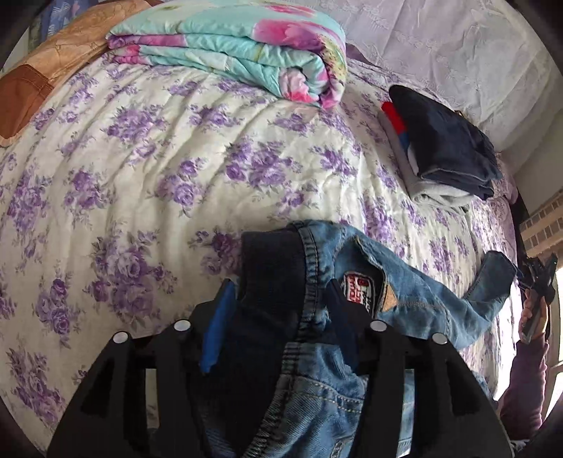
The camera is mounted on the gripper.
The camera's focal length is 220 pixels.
Looking at the folded floral quilt @ (x=246, y=49) and the point at (x=304, y=303), what sits nearer the lens is the point at (x=304, y=303).
The point at (x=272, y=93) sits 28 cm from the camera.
Between the point at (x=353, y=189) and the point at (x=390, y=176), the one that comes first in depth is the point at (x=353, y=189).
